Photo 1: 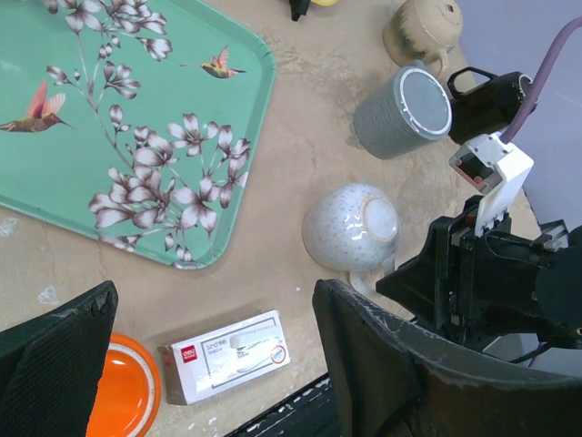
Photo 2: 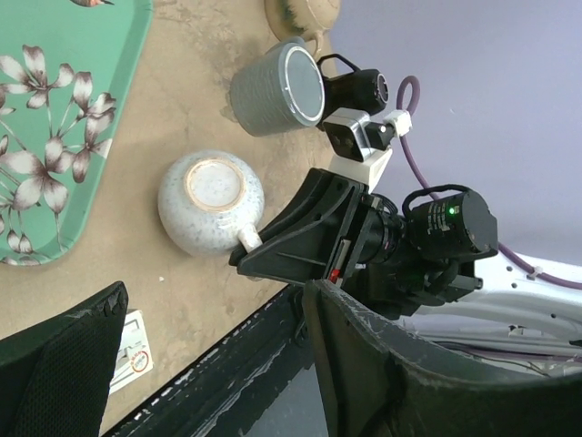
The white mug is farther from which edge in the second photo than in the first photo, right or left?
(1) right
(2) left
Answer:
1
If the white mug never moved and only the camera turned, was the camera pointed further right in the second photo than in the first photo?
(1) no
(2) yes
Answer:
2
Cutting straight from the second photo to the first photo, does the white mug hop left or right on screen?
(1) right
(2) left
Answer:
1
